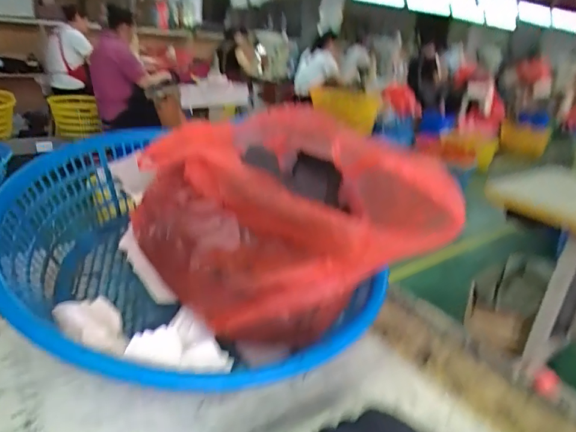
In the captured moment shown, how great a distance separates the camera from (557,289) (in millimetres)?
1507

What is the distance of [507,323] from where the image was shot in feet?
5.276

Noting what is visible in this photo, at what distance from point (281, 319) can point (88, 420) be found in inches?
9.73

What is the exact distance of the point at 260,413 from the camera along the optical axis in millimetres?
523

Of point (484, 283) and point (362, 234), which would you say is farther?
point (484, 283)

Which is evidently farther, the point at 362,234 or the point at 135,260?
the point at 135,260

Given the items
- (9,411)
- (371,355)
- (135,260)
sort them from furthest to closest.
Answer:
1. (135,260)
2. (371,355)
3. (9,411)

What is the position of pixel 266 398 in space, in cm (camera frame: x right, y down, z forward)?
(-2.7, 23.1, 54.5)

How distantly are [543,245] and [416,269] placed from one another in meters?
0.773

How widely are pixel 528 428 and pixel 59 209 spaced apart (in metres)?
0.709

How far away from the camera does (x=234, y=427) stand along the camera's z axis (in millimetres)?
501

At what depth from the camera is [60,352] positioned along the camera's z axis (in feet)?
1.332

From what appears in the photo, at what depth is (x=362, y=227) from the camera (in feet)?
1.500

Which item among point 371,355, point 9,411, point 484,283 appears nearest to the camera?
point 9,411

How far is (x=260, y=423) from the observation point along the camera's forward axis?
0.510m

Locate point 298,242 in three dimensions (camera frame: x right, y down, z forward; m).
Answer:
(0.012, 0.030, 0.489)

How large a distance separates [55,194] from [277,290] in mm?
394

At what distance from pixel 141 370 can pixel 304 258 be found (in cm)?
20.2

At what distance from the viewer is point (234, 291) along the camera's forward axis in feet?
1.717

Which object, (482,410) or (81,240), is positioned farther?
(81,240)

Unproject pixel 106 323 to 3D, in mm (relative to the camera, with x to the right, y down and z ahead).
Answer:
(-236, 140, 559)

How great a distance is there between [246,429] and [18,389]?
0.285 m

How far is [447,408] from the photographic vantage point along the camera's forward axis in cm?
54.6
